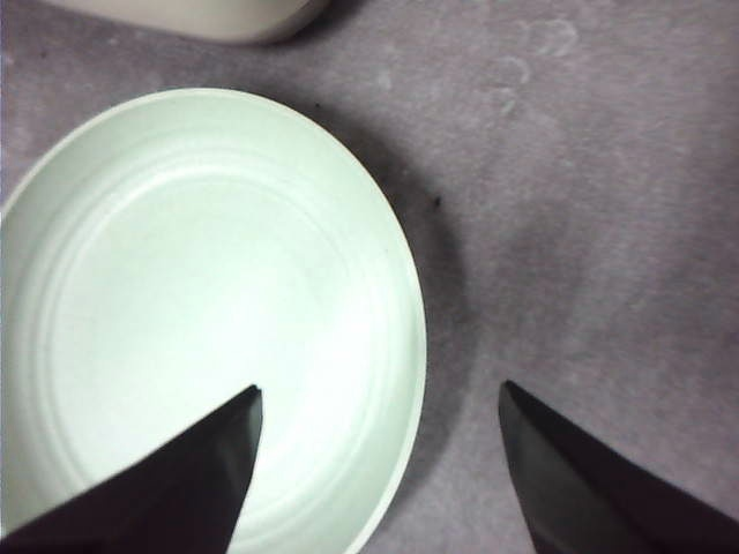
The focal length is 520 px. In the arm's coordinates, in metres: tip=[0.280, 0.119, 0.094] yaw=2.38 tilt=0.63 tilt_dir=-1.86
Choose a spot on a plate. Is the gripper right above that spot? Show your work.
Plate: at (201, 248)
Going straight down, the gripper lands at: (428, 392)
Offset right in the picture ≈ -0.102 m
Offset up in the picture ≈ 0.058 m
Picture right, in the arm's axes = (cos(yaw), sin(yaw)) = (cos(2.38), sin(2.38)) = (-0.724, 0.690)
Picture up, in the arm's axes = (-sin(yaw), cos(yaw)) = (-0.690, -0.724)
Move = offset right * picture right + offset up * picture up = -0.102 * (-0.724, 0.690) + 0.058 * (-0.690, -0.724) = (0.034, -0.112) m
Goal = tip + move = (0.280, 0.119) + (0.034, -0.112) = (0.314, 0.007) m
Distance to move = sqrt(0.034^2 + (-0.112)^2) = 0.117 m
Lined up (within 0.02 m)? 0.117 >= 0.02, so no
